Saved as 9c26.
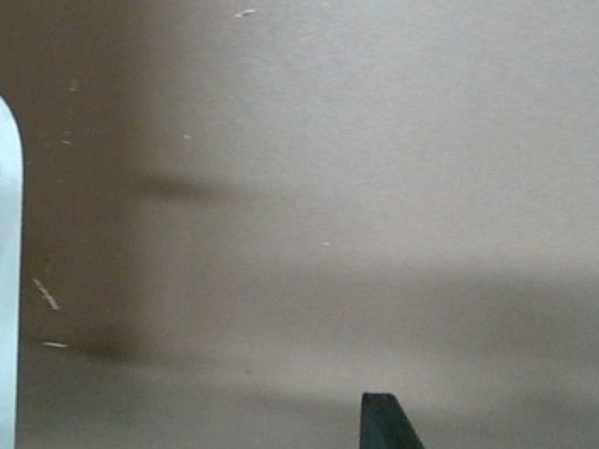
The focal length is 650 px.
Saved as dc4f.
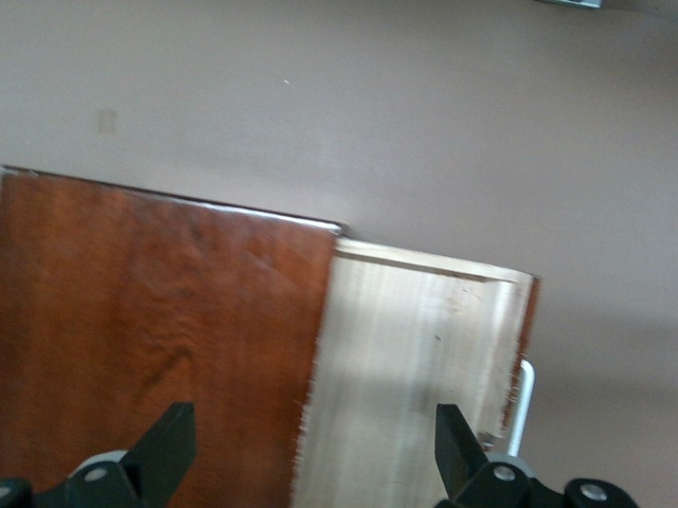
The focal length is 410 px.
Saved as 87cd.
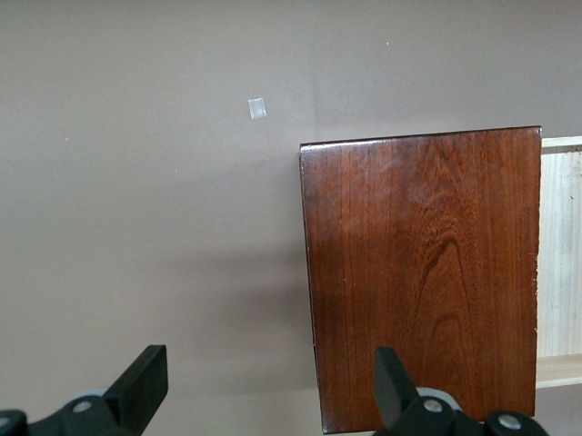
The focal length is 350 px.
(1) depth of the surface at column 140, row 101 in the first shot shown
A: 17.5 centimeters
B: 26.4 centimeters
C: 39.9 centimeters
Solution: B
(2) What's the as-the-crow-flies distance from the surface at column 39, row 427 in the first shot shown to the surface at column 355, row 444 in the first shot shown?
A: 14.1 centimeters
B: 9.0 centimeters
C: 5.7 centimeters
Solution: A
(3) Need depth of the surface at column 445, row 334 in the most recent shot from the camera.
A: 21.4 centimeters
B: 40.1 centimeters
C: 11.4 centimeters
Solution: B
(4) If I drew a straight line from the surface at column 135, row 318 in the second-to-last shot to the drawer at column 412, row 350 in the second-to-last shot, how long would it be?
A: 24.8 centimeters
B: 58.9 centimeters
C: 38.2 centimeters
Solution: A
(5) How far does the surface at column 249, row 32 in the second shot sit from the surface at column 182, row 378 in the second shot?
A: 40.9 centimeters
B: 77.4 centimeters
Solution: A
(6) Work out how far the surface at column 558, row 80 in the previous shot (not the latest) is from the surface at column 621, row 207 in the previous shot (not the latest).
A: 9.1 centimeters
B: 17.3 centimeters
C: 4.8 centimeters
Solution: B
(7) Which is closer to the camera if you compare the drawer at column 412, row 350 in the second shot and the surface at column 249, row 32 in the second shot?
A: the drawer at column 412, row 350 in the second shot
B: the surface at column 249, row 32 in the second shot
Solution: A
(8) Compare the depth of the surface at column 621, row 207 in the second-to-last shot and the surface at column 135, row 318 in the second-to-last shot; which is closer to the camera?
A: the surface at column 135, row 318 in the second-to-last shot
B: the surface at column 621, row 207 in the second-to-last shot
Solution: A
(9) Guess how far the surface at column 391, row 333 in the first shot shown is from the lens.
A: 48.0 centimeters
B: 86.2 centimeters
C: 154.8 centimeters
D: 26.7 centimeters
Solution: D
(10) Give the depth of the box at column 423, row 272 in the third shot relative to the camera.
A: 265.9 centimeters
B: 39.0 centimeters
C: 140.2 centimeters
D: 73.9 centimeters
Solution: B
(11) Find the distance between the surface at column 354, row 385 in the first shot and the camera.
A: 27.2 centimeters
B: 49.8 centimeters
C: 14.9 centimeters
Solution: A
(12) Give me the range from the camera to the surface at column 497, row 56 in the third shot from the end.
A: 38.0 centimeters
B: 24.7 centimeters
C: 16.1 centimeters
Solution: B
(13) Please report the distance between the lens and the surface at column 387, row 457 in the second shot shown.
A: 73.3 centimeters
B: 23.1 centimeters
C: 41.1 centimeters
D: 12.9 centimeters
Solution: C
